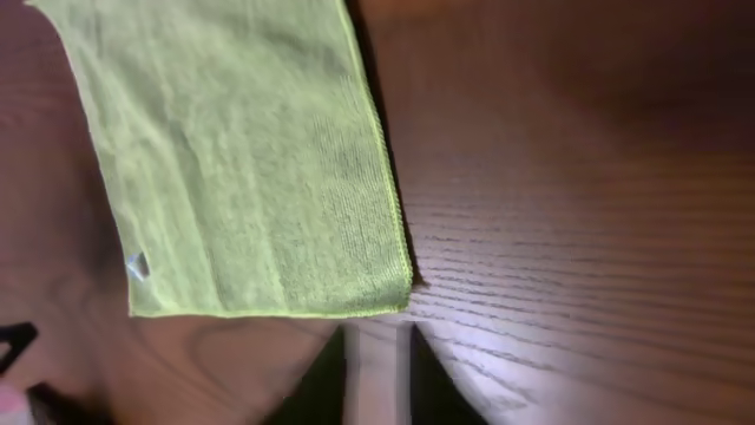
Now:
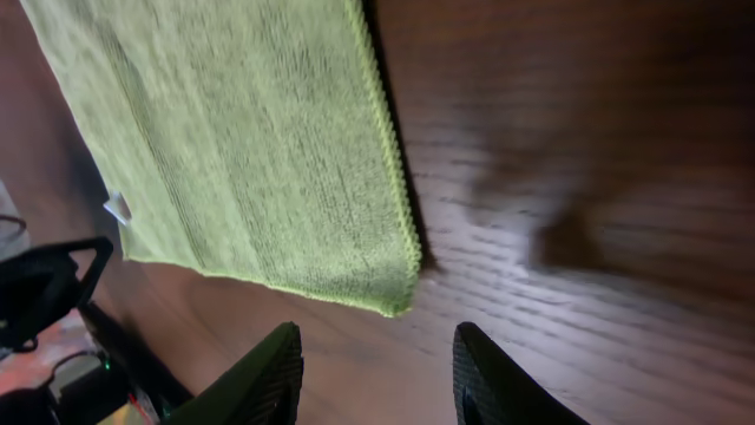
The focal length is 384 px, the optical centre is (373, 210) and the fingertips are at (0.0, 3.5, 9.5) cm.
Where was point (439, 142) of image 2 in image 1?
[424, 204]
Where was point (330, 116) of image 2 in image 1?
[357, 189]
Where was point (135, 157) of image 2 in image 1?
[170, 221]
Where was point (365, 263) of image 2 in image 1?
[373, 285]
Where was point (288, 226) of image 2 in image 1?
[314, 265]
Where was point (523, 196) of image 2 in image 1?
[473, 231]
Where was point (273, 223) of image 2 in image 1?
[301, 265]
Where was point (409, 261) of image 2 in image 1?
[406, 278]
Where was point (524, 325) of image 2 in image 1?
[476, 313]
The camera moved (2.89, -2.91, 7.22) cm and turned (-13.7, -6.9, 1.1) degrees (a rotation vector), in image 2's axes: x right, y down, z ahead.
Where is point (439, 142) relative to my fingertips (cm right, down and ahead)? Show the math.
In image 1: (424, 204)
Lens distortion: small
Corrected for the turn = (424, 204) rotated by (13.7, 6.9, -1.1) degrees = (474, 107)
Disparity in x = 474 - 439 = 35 px
Pixels from centre = 474 - 373 = 101 px
Depth = (focal length * move right - pixels from centre * move ahead) / disparity = (384 * 2.89 - 101 * 7.22) / 35 = (1109.76 - 729.22) / 35 = 380.54 / 35 = 10.9 cm
Right of the camera = (x - centre x) * depth / focal length = (439 - 373) * 10.9 / 384 = 1.9 cm
Down from the camera = (y - centre y) * depth / focal length = (142 - 210) * 10.9 / 384 = -1.9 cm
From the fingertips = (right, down, depth) - fingertips = (1.9, -1.9, 10.9) - (0.0, 3.5, 9.5) = (1.9, -5.4, 1.4) cm
Between the fingers? no
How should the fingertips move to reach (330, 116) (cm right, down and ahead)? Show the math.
In image 1: (357, 189)
Lens distortion: small
Corrected for the turn = (357, 189) rotated by (13.7, 6.9, -1.1) degrees = (403, 93)
Disparity in x = 403 - 330 = 73 px
Pixels from centre = 403 - 373 = 30 px
Depth = (focal length * move right - pixels from centre * move ahead) / disparity = (384 * 2.89 - 30 * 7.22) / 73 = (1109.76 - 216.6) / 73 = 893.16 / 73 = 12.2 cm
Right of the camera = (x - centre x) * depth / focal length = (330 - 373) * 12.2 / 384 = -1.4 cm
Down from the camera = (y - centre y) * depth / focal length = (116 - 210) * 12.2 / 384 = -3.0 cm
From the fingertips = (right, down, depth) - fingertips = (-1.4, -3.0, 12.2) - (0.0, 3.5, 9.5) = (-1.4, -6.5, 2.7) cm
Between the fingers? no
